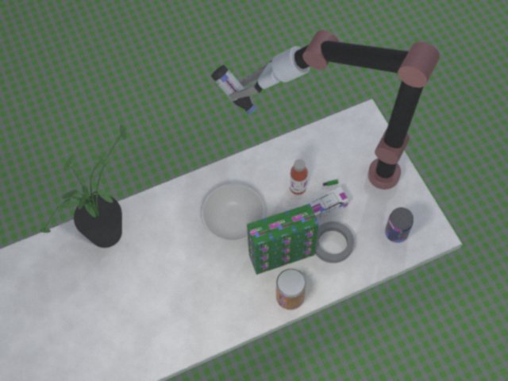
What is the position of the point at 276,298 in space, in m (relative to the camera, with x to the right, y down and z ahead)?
(0.058, 0.274, 2.007)

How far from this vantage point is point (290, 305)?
1.976 m

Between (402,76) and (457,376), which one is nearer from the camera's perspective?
(402,76)

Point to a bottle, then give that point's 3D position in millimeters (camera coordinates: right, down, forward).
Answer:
(232, 87), at (-60, -282, 2163)

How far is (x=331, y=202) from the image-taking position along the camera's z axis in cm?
210.4

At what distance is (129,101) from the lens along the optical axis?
10.558 feet

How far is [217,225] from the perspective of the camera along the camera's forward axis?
2.115 metres

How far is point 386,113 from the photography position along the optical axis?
317.0 cm

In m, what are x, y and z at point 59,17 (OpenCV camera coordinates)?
(-0.842, -0.749, 3.416)

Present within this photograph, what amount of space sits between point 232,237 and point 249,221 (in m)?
0.069

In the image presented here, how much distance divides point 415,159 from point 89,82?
1.368 m

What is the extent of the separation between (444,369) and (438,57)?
1382mm

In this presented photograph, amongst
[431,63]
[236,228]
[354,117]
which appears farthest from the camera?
[354,117]

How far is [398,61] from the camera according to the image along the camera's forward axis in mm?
1716

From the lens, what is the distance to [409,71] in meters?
1.675

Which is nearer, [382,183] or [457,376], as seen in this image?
[382,183]

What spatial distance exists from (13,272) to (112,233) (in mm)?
301

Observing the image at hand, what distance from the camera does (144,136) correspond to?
3.145 metres

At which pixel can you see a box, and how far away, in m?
[282,238], 1.899 m
